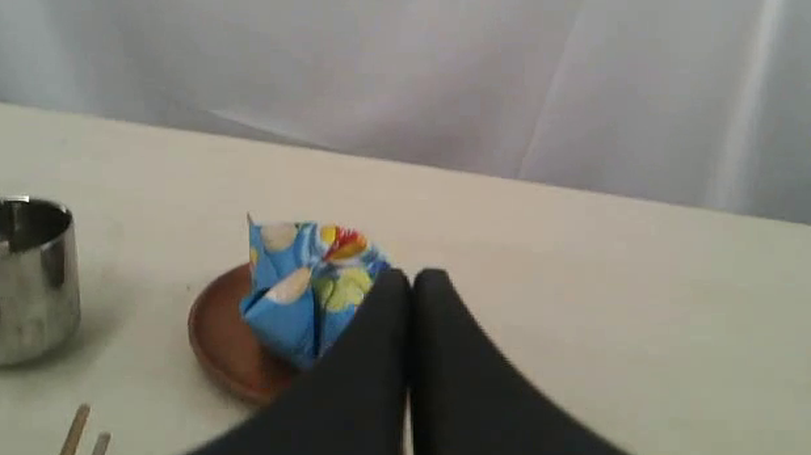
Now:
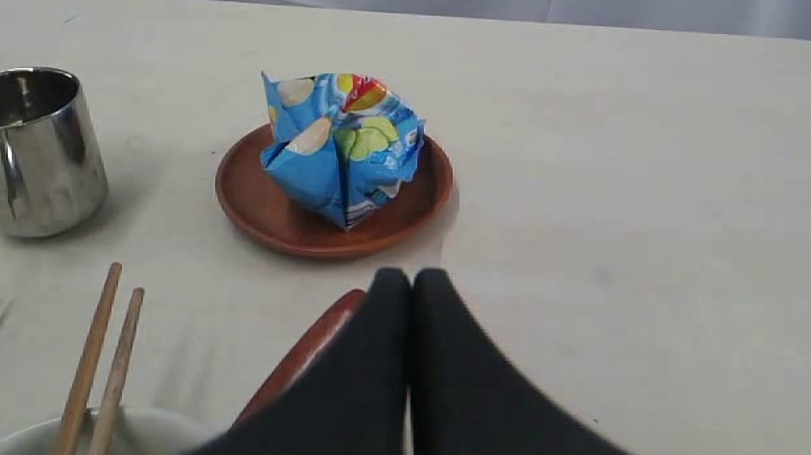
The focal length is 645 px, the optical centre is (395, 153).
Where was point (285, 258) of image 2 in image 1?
[249, 408]
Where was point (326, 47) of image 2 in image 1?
[310, 188]
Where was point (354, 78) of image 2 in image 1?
[337, 229]
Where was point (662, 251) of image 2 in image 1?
[623, 426]
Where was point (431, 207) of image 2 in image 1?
hidden
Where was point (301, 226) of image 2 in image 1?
[269, 373]
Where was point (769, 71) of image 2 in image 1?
[727, 247]
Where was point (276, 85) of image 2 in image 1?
[260, 229]
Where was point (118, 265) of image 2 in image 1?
[86, 408]
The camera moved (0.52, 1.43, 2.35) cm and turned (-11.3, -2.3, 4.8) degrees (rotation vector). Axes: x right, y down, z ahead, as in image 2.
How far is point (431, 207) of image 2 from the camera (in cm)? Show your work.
In image 1: hidden, so can't triangulate
Estimated depth ≈ 40.5 cm
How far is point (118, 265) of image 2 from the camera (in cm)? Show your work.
In image 1: (86, 408)
Lens distortion: small
Without the rotation = (86, 408) rotated by (11.3, 2.3, -4.8) degrees = (149, 289)
Shift in x = 149 - 118 = 31 px
Pixels from centre = 149 - 395 = -246 px
Depth = (focal length × move right - pixels from centre × move ahead) / shift = (645 × 0.52 - (-246) × 2.35) / 31 = (335.4 - (-578.1)) / 31 = 913.5 / 31 = 29.5 cm
